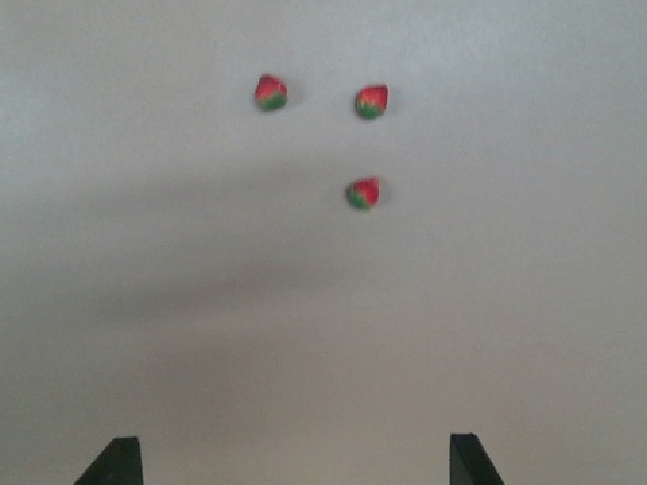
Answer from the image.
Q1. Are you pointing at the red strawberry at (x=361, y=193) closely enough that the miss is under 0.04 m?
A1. no

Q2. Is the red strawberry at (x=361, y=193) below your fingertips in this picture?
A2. no

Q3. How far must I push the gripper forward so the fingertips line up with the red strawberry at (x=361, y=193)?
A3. 40.2 cm

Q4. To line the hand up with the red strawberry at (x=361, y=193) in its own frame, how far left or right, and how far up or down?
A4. right: 4.7 cm, up: 7.7 cm

